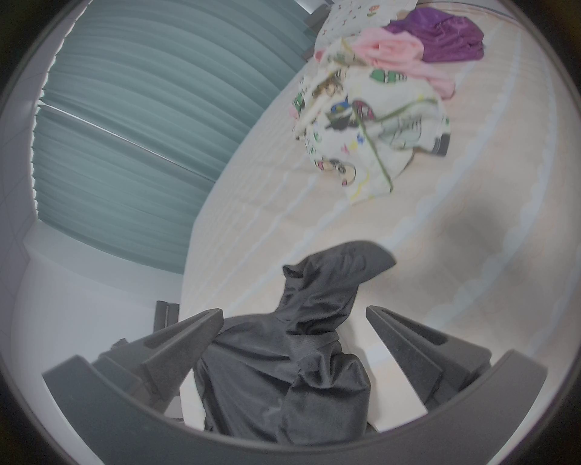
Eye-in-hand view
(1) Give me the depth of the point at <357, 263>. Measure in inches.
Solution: 5.6 in
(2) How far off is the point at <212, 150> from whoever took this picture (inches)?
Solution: 46.7 in
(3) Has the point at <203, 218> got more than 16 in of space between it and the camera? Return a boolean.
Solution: True
